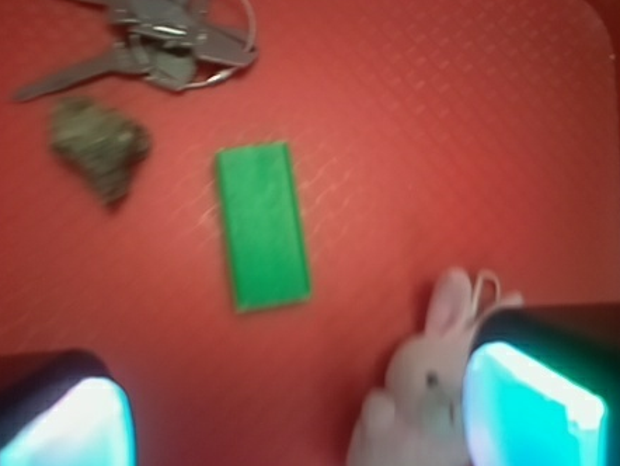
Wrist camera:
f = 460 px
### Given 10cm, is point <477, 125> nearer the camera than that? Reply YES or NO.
NO

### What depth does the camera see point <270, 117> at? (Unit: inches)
around 7.6in

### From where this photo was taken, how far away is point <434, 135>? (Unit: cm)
around 20.2cm

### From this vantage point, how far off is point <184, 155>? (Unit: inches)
around 7.4in

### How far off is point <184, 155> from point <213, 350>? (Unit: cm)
around 7.9cm

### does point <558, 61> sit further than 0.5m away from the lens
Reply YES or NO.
NO

